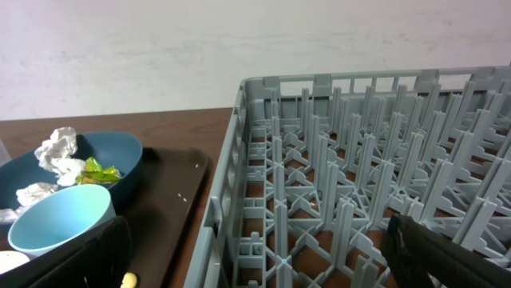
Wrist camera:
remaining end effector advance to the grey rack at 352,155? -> about 254 mm
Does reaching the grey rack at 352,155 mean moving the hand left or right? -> right
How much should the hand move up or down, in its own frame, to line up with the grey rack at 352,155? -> 96 mm down
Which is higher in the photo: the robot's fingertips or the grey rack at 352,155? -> the grey rack at 352,155
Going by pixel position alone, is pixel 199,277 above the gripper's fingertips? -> no
